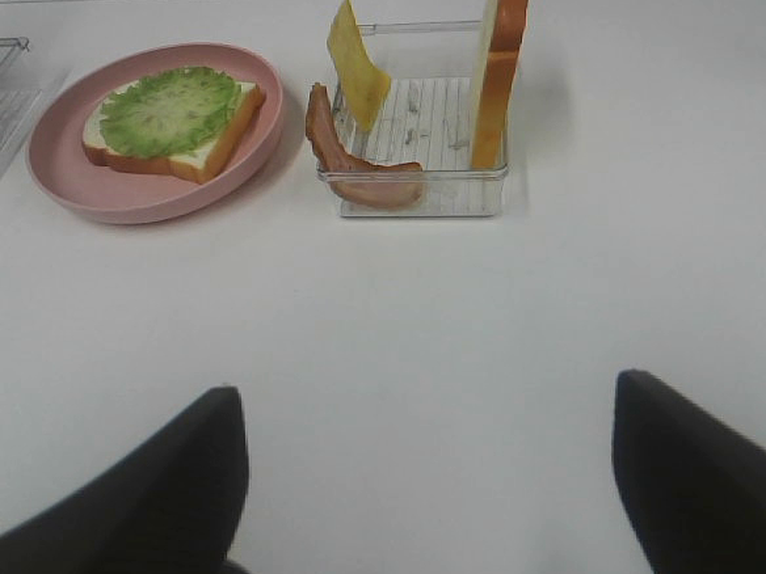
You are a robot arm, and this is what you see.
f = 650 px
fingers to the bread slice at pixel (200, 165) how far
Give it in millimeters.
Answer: 416
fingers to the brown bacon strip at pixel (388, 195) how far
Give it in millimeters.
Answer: 349
